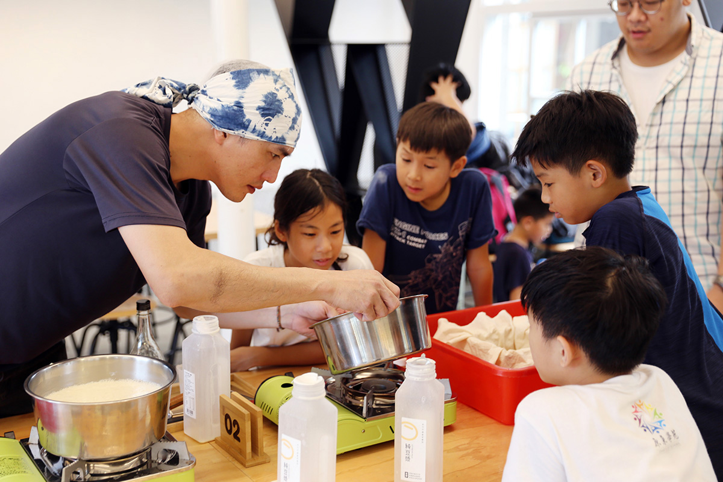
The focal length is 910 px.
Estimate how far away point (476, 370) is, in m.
1.77
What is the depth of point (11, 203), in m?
1.57
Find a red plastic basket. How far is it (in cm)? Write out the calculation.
Pixel: (481, 372)
Edge pixels: (438, 312), (514, 421)
Span in the image = √((514 − 438)² + (421 − 312)²) = 133 px
Real span ≈ 25.6 cm
Depth = focal length × real span / span in the image = 910 × 25.6 / 133 = 175.2 cm
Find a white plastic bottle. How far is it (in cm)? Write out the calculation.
Pixel: (205, 379)
Edge pixels: (201, 441), (208, 315)
Span in the image = √((208 − 201)² + (441 − 315)²) = 126 px
Real span ≈ 22.5 cm
Depth = focal length × real span / span in the image = 910 × 22.5 / 126 = 162.5 cm
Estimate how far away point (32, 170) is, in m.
1.57
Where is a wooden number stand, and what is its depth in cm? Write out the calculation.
Pixel: (242, 431)
Edge pixels: (231, 392), (253, 464)
Span in the image = √((253 − 231)² + (464 − 392)²) = 75 px
Real span ≈ 12.9 cm
Depth = focal length × real span / span in the image = 910 × 12.9 / 75 = 156.5 cm
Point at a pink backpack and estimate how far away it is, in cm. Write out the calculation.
Pixel: (499, 205)
Edge pixels: (496, 170), (501, 242)
Span in the image = √((501 − 496)² + (242 − 170)²) = 72 px
Real span ≈ 30.7 cm
Depth = focal length × real span / span in the image = 910 × 30.7 / 72 = 388.0 cm
